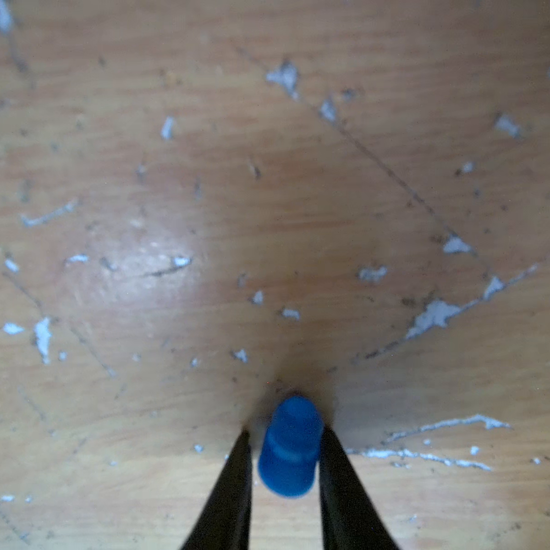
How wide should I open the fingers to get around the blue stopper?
0.6 in
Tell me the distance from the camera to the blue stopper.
3.1 in
